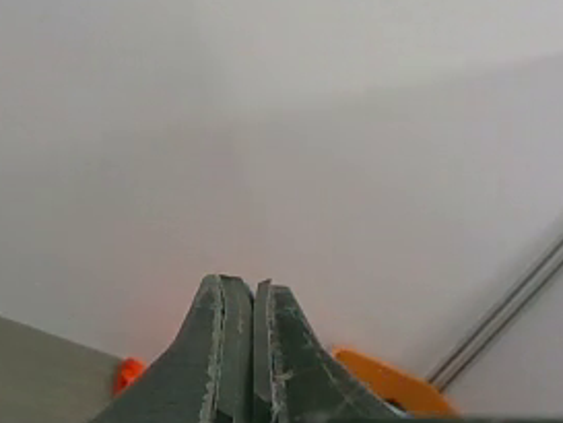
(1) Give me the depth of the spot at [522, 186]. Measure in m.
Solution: 1.150 m
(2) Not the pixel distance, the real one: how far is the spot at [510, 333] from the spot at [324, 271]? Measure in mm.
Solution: 326 mm
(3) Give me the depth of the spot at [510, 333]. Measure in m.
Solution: 1.250 m
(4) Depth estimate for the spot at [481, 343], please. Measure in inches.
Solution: 50.0 in
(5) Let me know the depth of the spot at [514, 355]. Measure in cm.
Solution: 122.8 cm
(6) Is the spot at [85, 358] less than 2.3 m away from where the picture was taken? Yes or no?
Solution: yes
